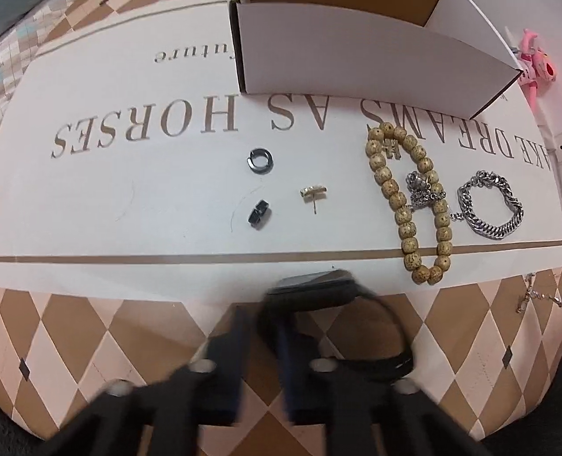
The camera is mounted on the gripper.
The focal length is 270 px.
The point at (x=390, y=428) and the point at (x=429, y=165) differ in depth, and the closer of them is the point at (x=390, y=428).
By my estimate, the point at (x=466, y=289) is 14.1 cm from the camera.
From the viewpoint of this photo, the point at (x=239, y=97) is 15.6 cm away.
In this image, the depth of the point at (x=429, y=380) is roughly 12.8 cm.
